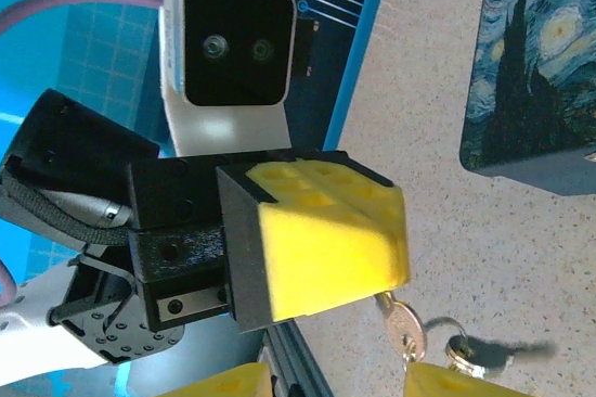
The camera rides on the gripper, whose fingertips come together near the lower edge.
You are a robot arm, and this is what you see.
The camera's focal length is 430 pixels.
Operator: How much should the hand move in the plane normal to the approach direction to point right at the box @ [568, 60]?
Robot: Right by 103mm, up by 56mm
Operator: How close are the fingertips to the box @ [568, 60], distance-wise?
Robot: Approximately 175mm
